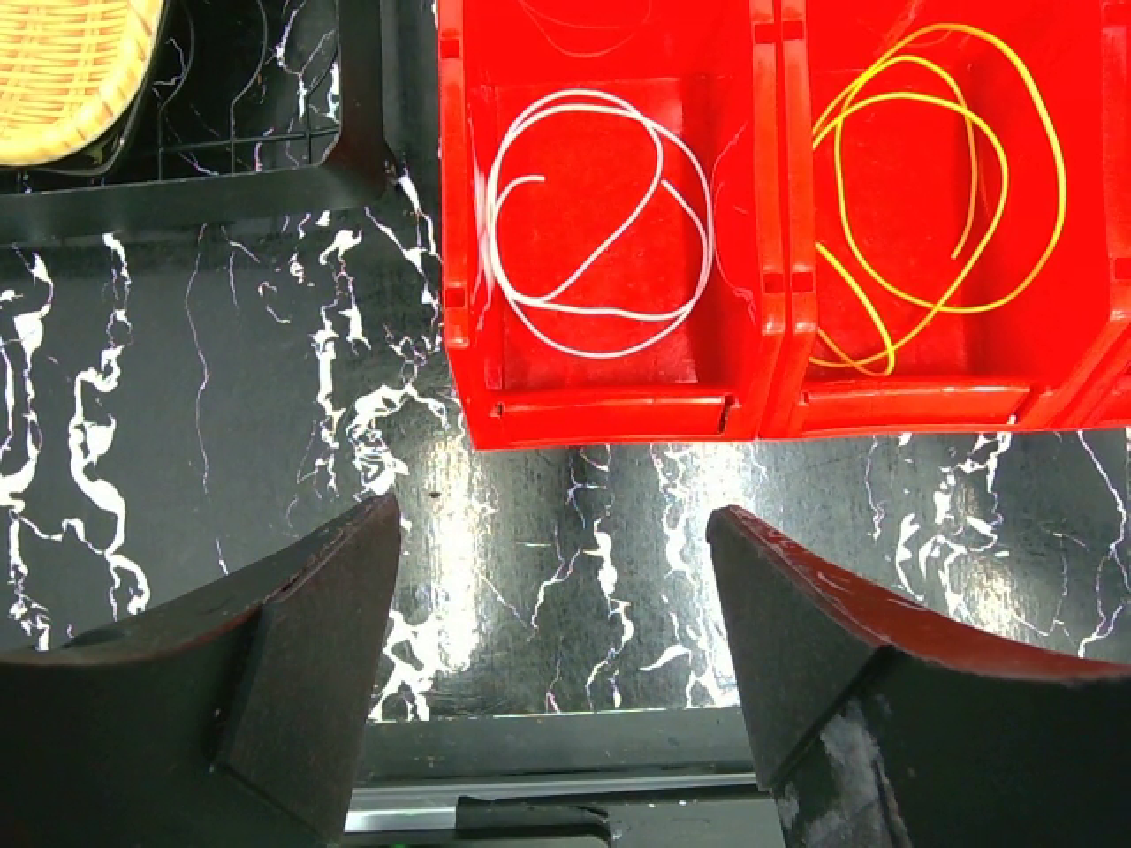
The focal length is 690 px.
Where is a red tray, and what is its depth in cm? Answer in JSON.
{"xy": [693, 66], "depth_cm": 30.3}
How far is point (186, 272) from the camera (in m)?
0.327
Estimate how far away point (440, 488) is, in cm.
32.4
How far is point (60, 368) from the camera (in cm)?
32.9
